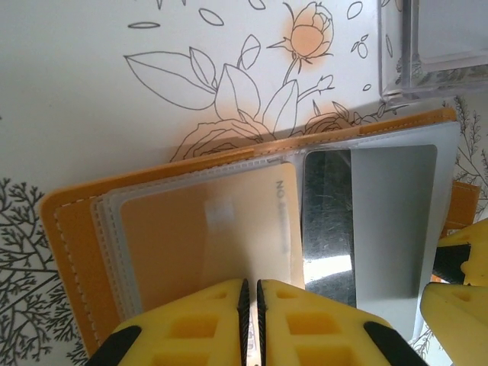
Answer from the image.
> Please give the three-axis offset from the jaws to the beige card @ [229, 229].
It needs 0.7 centimeters to the left, 2.2 centimeters up and 0.4 centimeters forward.
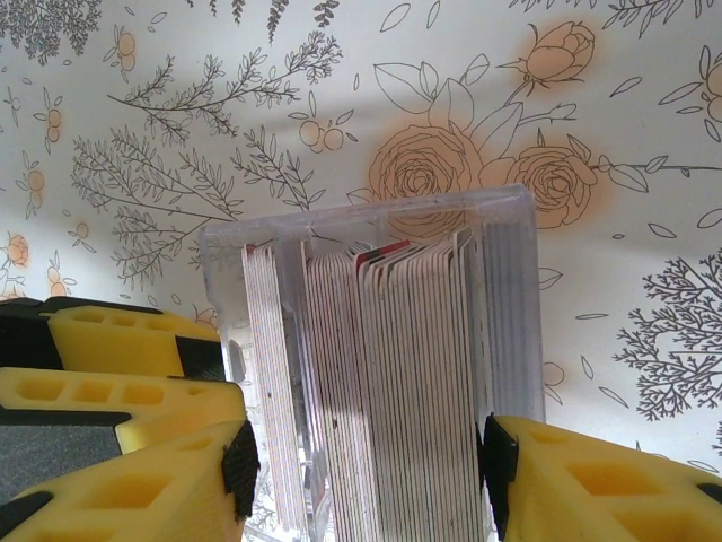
> Please give the three-axis offset from the jaws to the credit cards @ [389, 384].
It needs 0.5 centimeters to the right, 0.8 centimeters up and 0.8 centimeters forward.
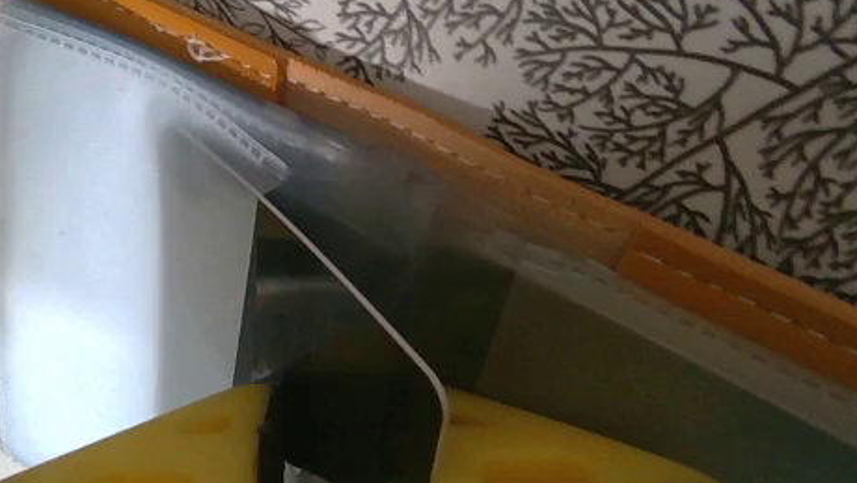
> Please give the three-axis offset from the jaws to the holder @ [511, 179].
It needs 1.9 centimeters to the right, 3.3 centimeters up and 0.2 centimeters forward.
